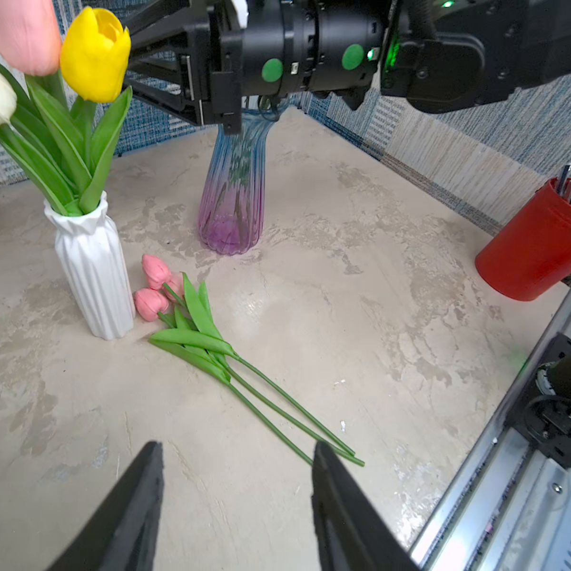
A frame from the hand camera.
Would the white vase be right of centre in a horizontally flipped copy of this image? Answer: Yes
If the camera were focused on the yellow tulip near (98, 42), would switching to the white vase mean focusing farther away? Answer: Yes
If the pink tulip near (24, 24) and the white vase were lined up directly in front of the lens without changing how far each is from it, which would stay fully visible, the white vase or the pink tulip near (24, 24)? Answer: The pink tulip
After a quarter turn clockwise of the image, which of the white vase or the yellow tulip near (98, 42) lies closer to the right edge? Answer: The yellow tulip
Suppose the arm on whichever side of the frame is closer handles the yellow tulip near (98, 42). Is that the left-side arm? Answer: Yes
Drag the pink tulip near (24, 24) horizontally toward the nearest side edge of the frame. Which of its sides is at the back, left or right? Answer: Right
